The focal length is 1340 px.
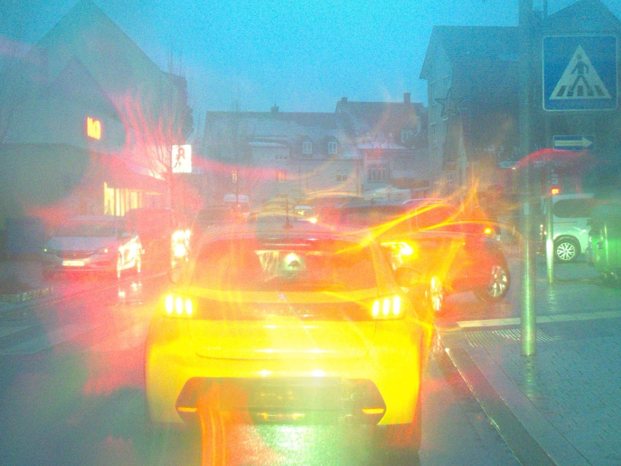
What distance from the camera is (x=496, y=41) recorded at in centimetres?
1339

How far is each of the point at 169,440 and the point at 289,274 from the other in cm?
120

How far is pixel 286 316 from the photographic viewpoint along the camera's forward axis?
302 inches

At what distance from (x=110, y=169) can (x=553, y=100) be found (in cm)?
3601

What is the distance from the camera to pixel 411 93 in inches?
527

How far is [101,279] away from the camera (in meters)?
30.4

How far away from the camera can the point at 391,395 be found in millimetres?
7648

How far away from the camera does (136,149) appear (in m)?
52.5

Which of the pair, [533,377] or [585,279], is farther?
[585,279]

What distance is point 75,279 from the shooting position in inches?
1195

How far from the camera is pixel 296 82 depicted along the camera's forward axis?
7.65m

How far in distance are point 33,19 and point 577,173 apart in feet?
34.5

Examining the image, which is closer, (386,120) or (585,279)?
(386,120)

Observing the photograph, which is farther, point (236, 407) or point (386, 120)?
point (386, 120)

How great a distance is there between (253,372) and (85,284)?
909 inches

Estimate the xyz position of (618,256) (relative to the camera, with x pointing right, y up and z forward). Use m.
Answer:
(5.58, -0.42, 24.24)

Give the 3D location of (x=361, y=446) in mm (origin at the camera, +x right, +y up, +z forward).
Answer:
(286, -1207, 7626)

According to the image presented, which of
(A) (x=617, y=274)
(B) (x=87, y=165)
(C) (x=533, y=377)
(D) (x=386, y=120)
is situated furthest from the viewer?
(B) (x=87, y=165)

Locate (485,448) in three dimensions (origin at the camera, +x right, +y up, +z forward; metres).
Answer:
(1.15, -1.41, 8.81)

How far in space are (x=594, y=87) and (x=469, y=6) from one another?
147 centimetres

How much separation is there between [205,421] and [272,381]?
441 millimetres

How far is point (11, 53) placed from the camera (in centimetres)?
2457

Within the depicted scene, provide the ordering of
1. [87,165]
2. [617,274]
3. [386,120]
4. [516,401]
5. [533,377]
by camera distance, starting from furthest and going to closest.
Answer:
[87,165] → [617,274] → [386,120] → [533,377] → [516,401]
